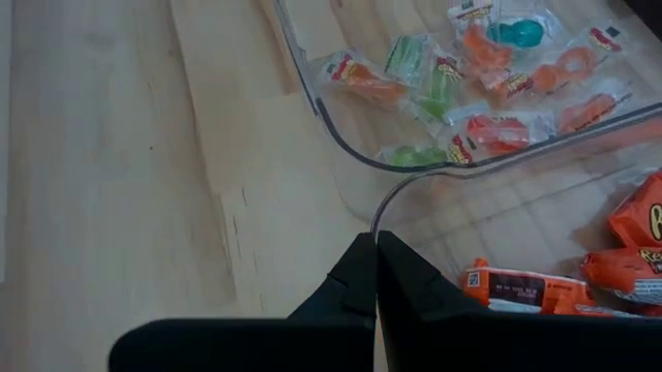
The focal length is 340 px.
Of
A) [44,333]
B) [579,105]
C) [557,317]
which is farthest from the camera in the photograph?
[579,105]

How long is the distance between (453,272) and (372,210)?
0.212 ft

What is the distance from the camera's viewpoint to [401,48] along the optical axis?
281mm

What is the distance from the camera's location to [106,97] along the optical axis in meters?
0.27

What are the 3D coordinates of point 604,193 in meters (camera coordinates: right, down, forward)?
(0.189, 0.004, 0.232)

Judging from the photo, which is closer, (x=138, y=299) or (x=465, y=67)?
(x=138, y=299)

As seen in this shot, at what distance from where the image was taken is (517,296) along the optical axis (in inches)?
7.16

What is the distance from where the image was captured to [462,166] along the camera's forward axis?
0.788 ft

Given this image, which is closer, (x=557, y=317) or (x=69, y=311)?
(x=557, y=317)

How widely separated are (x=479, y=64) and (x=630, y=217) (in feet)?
0.50

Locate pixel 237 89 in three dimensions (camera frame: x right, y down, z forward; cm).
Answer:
(-7.6, -7.8, 26.7)

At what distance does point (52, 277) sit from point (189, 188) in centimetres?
10.0

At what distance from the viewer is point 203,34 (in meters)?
0.29

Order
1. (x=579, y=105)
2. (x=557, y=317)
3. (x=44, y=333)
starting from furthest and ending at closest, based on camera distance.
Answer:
1. (x=579, y=105)
2. (x=44, y=333)
3. (x=557, y=317)

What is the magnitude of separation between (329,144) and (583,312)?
0.18 metres

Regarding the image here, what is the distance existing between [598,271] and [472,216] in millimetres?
74

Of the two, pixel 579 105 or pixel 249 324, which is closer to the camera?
pixel 249 324

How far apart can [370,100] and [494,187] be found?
11.1 cm

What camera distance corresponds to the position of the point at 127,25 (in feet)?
0.96

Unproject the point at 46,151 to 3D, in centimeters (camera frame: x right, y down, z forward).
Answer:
(-21.3, -2.7, 24.8)

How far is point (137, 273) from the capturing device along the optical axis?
215mm

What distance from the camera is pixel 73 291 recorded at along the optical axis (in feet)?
0.69

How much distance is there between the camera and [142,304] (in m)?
0.21
